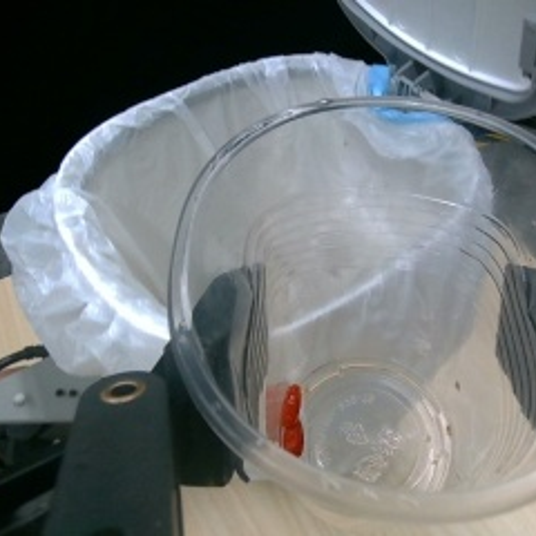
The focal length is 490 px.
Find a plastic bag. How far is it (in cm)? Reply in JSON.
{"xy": [85, 235], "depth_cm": 22.6}
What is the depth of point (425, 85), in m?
0.282
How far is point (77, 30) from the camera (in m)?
1.089
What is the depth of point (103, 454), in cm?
5.3
